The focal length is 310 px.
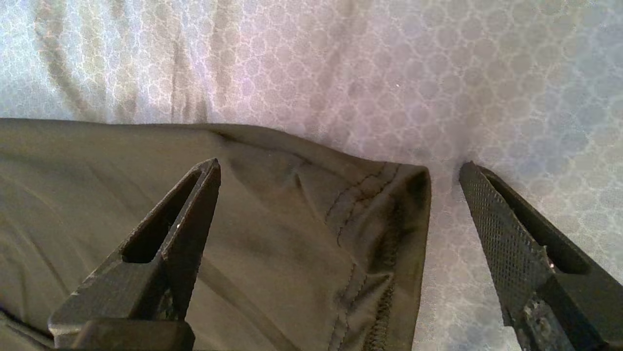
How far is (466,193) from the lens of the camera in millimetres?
117

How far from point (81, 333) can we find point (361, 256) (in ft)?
0.312

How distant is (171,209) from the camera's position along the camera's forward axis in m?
0.091

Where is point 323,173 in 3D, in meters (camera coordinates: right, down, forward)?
(0.005, -0.002, 0.141)

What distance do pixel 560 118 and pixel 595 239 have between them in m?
0.047

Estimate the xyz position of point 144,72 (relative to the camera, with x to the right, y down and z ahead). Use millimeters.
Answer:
(-91, -56, 168)

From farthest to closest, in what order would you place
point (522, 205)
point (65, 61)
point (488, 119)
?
point (65, 61) → point (488, 119) → point (522, 205)

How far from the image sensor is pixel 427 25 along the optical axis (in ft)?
0.394

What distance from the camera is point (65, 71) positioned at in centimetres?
18.8

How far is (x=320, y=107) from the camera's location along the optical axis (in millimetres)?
140

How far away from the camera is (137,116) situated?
0.176 m

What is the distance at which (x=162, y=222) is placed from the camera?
86mm

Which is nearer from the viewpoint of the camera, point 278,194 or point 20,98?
point 278,194

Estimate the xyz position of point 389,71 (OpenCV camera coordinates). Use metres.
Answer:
(0.031, -0.043, 0.128)

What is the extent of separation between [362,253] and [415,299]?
0.117ft

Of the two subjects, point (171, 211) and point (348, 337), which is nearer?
point (171, 211)

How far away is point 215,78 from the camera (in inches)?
6.05

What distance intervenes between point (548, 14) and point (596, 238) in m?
0.083

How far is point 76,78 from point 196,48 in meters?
0.091

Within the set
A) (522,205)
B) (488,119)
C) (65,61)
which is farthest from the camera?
(65,61)

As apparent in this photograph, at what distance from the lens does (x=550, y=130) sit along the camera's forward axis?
4.49 inches

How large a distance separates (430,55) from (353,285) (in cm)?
10.0
